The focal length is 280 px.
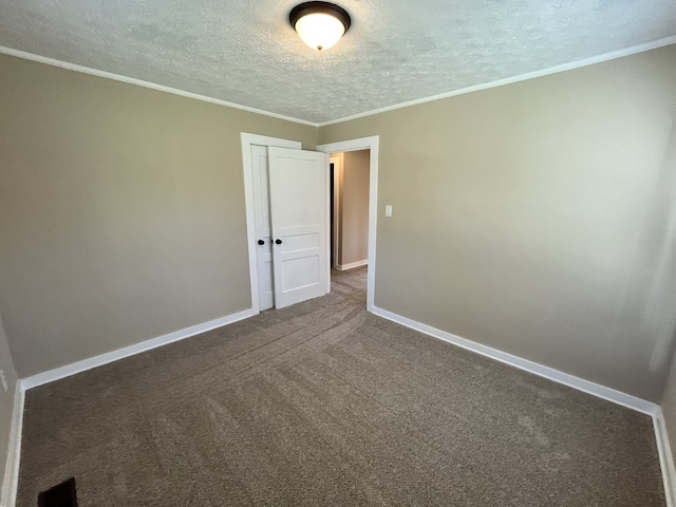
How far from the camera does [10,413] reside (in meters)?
1.66

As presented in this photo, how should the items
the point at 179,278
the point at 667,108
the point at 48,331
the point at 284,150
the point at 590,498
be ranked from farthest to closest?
the point at 284,150, the point at 179,278, the point at 48,331, the point at 667,108, the point at 590,498

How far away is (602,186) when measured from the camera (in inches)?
73.7

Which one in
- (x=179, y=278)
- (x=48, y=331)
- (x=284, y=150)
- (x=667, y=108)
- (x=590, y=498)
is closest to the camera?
(x=590, y=498)

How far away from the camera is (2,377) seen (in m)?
1.65

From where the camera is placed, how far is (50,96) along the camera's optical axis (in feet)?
6.34

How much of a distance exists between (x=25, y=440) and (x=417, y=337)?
2896 mm

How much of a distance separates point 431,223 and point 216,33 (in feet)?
7.18

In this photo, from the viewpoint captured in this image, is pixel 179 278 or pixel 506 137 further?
pixel 179 278

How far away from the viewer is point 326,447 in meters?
1.62

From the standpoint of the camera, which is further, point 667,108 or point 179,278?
point 179,278

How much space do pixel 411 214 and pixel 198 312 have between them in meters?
2.39

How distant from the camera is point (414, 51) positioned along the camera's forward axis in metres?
1.73

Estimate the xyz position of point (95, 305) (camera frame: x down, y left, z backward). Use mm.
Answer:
(421, 1951, -2285)

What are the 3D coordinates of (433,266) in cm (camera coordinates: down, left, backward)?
(13, -95, -282)

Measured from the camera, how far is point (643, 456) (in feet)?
5.15

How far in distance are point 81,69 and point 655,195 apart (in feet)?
12.7

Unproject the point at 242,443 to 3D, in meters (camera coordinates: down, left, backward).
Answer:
(1.10, 0.55, -1.64)

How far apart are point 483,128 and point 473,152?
0.19 meters

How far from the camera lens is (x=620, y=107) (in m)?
1.76

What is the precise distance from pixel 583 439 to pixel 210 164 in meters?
3.49

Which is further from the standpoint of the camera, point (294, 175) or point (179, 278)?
point (294, 175)

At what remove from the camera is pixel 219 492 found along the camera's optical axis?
1.37 metres
